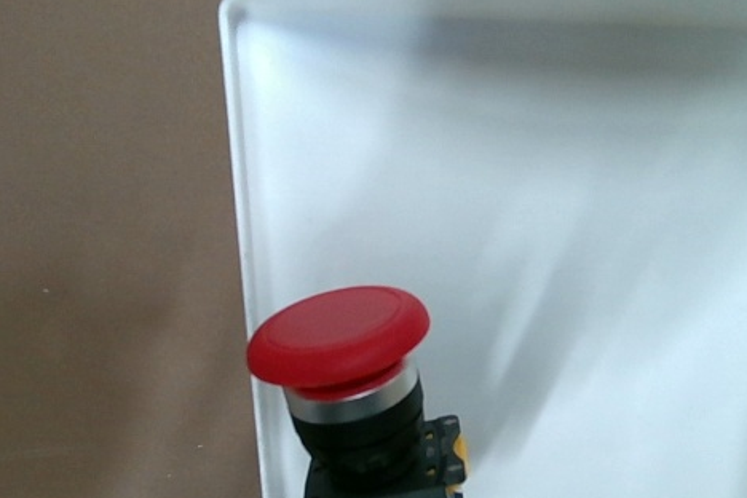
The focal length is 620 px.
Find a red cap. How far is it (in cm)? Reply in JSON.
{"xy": [331, 345], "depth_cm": 12.7}
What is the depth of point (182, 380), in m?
0.324
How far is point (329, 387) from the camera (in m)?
0.128
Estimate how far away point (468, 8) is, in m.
0.158
